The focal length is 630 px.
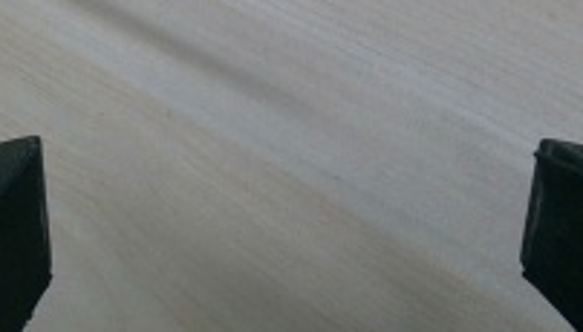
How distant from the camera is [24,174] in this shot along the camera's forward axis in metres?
0.083

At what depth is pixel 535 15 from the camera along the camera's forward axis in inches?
5.87

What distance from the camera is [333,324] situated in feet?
0.428

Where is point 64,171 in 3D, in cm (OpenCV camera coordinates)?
(-5.2, 0.1, 14.0)

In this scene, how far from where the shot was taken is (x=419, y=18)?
0.149 m

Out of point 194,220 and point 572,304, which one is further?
point 194,220

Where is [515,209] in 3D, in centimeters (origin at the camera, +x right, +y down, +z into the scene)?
(4.6, 0.9, 13.6)

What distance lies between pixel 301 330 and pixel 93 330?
44 millimetres

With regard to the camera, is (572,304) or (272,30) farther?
(272,30)

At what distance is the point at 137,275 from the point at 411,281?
5.7 centimetres

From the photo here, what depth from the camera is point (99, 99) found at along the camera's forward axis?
0.145 meters

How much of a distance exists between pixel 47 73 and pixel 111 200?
0.121 ft

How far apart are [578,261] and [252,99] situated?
0.254 feet

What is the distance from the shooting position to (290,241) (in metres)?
0.135

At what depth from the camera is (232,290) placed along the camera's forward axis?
0.435ft

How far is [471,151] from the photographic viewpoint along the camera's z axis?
5.52 inches

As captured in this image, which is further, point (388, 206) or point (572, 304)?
point (388, 206)

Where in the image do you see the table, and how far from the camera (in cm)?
(226, 145), 14.1 cm
